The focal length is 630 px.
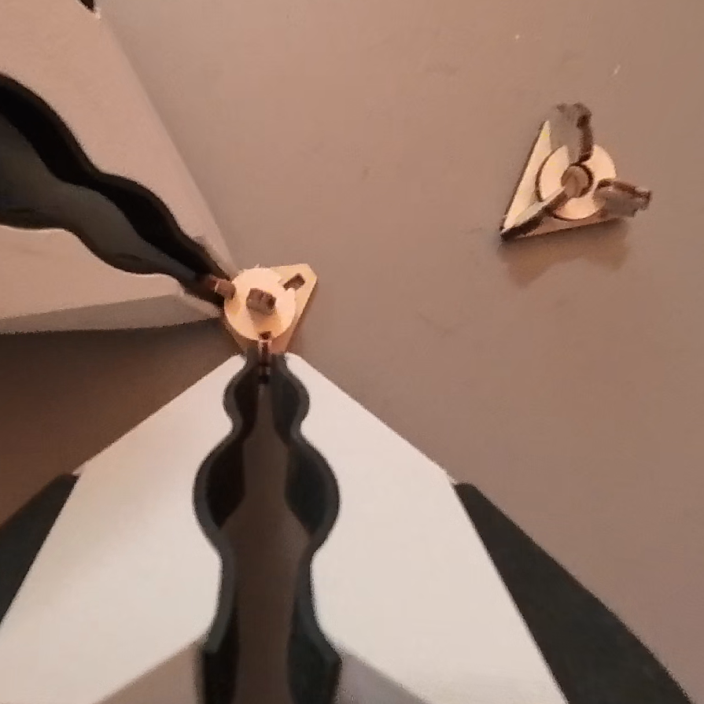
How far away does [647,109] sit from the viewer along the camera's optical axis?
172 millimetres

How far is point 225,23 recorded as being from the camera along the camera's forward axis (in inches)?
6.21

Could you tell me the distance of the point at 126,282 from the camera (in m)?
0.125

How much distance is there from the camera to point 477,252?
0.561ft

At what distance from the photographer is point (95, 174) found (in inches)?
4.54

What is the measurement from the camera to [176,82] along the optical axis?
0.158 meters

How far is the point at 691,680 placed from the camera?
0.191 m

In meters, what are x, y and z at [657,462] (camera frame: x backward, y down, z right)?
(-0.183, 0.031, 0.081)

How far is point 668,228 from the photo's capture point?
176mm

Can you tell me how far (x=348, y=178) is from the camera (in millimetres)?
165
